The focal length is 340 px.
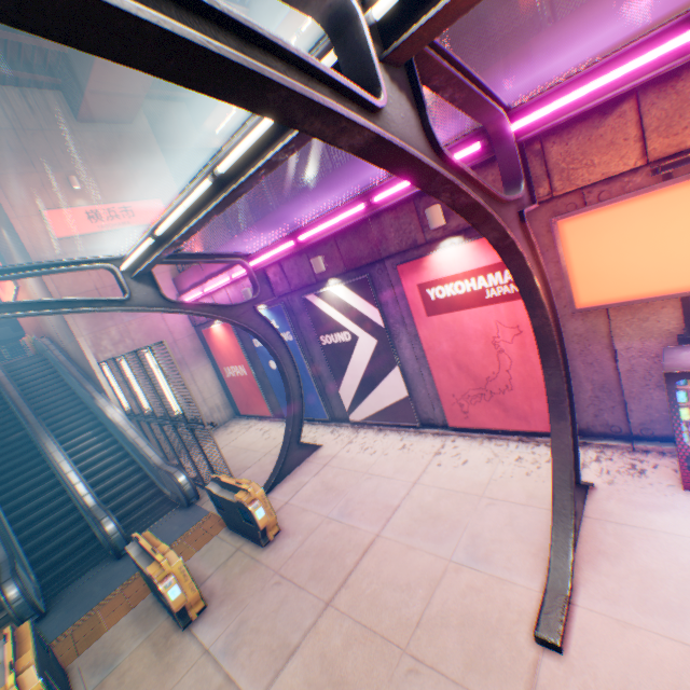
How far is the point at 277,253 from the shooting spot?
910 cm

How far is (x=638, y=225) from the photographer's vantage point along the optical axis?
199 inches

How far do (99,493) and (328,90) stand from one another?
44.8 ft

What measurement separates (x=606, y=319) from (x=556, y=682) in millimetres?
5196

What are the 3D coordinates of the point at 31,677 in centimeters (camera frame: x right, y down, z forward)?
(-437, 464, 481)

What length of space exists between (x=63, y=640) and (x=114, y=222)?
13.7 metres

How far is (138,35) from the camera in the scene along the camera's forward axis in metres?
1.46

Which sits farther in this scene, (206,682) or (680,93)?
(206,682)

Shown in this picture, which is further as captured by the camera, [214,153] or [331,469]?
[214,153]

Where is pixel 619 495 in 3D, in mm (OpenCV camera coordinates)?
(4492, 2462, 5648)

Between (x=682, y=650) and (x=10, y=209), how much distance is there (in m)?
19.2

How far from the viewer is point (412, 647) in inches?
182

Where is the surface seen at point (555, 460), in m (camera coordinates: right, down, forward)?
(3.27, 1.80, 5.36)

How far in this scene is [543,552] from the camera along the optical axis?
5.21 m

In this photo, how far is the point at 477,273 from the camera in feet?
22.7

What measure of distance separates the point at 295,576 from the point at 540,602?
4.11 metres

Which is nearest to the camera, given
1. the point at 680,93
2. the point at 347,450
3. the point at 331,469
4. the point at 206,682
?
the point at 680,93

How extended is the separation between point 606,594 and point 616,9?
25.1ft

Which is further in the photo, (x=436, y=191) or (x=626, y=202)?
(x=626, y=202)

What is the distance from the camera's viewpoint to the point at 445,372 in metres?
8.30

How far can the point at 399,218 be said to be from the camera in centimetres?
759

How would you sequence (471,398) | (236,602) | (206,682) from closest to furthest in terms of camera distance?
(206,682)
(236,602)
(471,398)

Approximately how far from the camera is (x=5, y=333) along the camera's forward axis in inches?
2228
